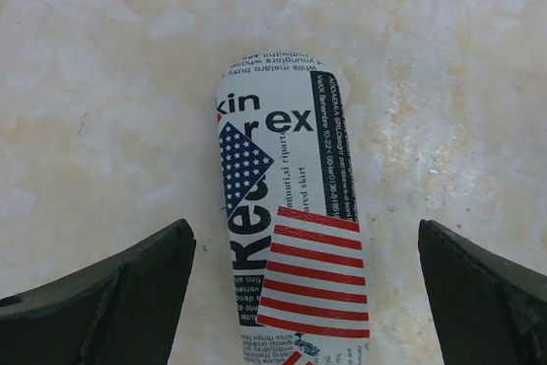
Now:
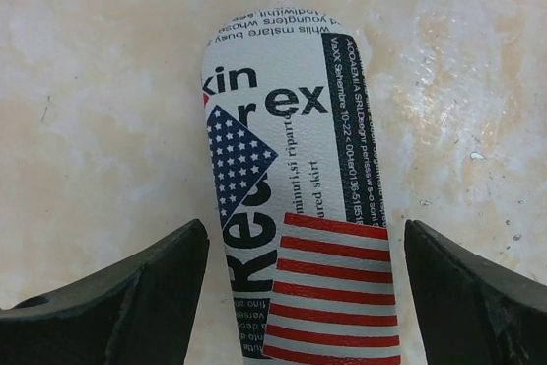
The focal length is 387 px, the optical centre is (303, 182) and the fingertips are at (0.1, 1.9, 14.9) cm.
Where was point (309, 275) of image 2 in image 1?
[296, 257]
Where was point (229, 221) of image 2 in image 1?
[233, 212]
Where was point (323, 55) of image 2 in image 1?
[311, 87]
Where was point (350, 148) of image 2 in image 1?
[330, 158]
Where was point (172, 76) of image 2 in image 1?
[189, 102]
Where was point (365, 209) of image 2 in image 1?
[341, 206]
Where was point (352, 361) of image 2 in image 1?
[329, 330]
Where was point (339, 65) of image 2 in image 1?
[323, 95]
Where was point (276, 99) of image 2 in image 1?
[274, 118]
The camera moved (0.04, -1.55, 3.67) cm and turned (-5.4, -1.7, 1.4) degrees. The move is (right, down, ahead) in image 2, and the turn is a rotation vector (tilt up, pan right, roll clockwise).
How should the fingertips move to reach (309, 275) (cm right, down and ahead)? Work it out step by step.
Same point in image 1: (296, 257)
Lens distortion: small
Corrected for the turn = (296, 257) rotated by (5.4, 1.7, -1.4) degrees = (309, 220)
Disparity in y = 220 - 275 = -55 px
Pixels from centre = 220 - 182 = 38 px
Depth = (focal length × move down - pixels from centre × move ahead) / disparity = (387 × (-1.55) - 38 × 3.67) / (-55) = (-599.85 - 139.46) / (-55) = -739.31 / (-55) = 13.4 cm
Right of the camera = (x - centre x) × depth / focal length = (309 - 303) × 13.4 / 387 = 0.2 cm
Down from the camera = (y - centre y) × depth / focal length = (275 - 182) × 13.4 / 387 = 3.2 cm
From the fingertips = (right, down, depth) - fingertips = (0.2, 3.2, 13.4) - (0.1, 1.9, 14.9) = (0.1, 1.3, -1.5) cm
Would the fingertips close on that exact spot? yes
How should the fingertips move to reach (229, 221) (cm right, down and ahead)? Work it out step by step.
Same point in image 1: (233, 212)
Lens distortion: small
Corrected for the turn = (233, 212) rotated by (5.4, 1.7, -1.4) degrees = (245, 177)
Disparity in y = 177 - 221 = -44 px
Pixels from centre = 177 - 182 = -5 px
Depth = (focal length × move down - pixels from centre × move ahead) / disparity = (387 × (-1.55) - (-5) × 3.67) / (-44) = (-599.85 - (-18.35)) / (-44) = -581.5 / (-44) = 13.2 cm
Right of the camera = (x - centre x) × depth / focal length = (229 - 303) × 13.2 / 387 = -2.5 cm
Down from the camera = (y - centre y) × depth / focal length = (221 - 182) × 13.2 / 387 = 1.3 cm
From the fingertips = (right, down, depth) - fingertips = (-2.5, 1.3, 13.2) - (0.1, 1.9, 14.9) = (-2.6, -0.6, -1.7) cm
Would the fingertips close on that exact spot? maybe
